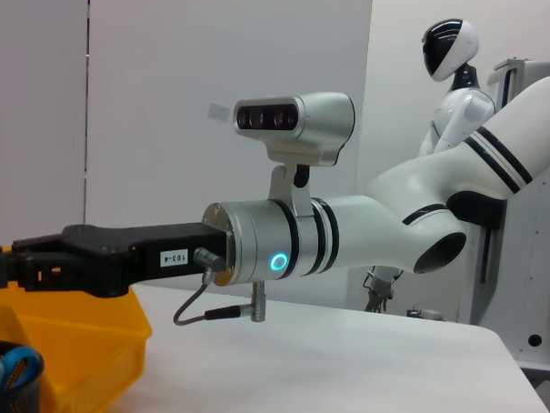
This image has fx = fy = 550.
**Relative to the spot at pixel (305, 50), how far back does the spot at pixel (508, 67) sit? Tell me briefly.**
I'd say 1057 millimeters.

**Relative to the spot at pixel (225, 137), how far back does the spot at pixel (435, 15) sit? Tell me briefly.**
I'd say 1565 millimeters.

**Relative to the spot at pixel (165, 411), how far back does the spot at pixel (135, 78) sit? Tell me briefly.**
I'd say 326 millimeters.

